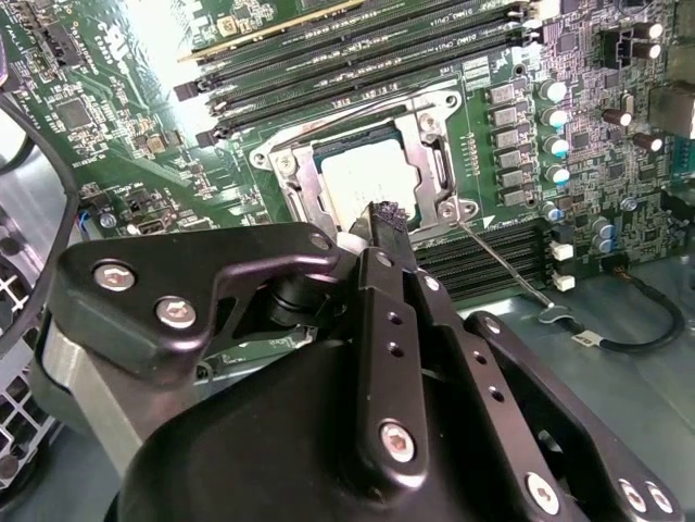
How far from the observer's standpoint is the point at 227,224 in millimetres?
225

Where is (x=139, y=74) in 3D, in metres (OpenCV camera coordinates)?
(-0.092, -0.081, 0.189)

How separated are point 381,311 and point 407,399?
0.085 ft

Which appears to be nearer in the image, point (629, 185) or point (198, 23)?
point (198, 23)

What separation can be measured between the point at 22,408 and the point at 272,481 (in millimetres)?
238

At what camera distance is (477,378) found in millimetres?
87

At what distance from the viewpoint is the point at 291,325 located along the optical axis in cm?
11.1

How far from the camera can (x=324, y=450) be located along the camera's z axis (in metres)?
0.065

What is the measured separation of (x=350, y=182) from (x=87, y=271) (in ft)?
0.484

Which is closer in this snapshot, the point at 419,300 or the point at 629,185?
the point at 419,300

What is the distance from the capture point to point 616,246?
237 mm

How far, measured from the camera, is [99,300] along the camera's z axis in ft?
0.220

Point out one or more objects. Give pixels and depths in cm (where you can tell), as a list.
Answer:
- cpu cover (295, 188): 21.1 cm
- thin wire locking lever (505, 266)

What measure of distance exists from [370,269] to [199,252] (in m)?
0.045

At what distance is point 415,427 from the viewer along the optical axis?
0.067 meters

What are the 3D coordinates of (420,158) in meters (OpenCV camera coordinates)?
(0.035, -0.047, 0.201)

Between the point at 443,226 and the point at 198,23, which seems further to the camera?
the point at 443,226

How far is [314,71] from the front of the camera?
0.187 meters
